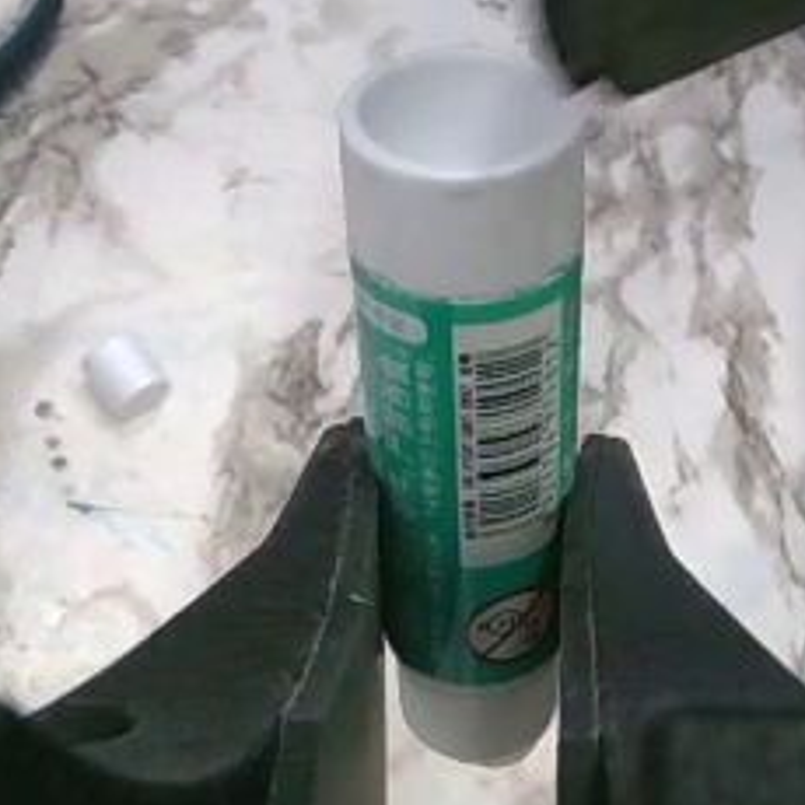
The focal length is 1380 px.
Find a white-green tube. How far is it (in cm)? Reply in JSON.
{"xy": [460, 145], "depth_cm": 10.1}
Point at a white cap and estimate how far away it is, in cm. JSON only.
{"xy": [127, 379], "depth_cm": 43.5}
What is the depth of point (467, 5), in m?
0.630
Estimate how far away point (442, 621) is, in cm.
10.3
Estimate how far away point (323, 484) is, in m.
0.123
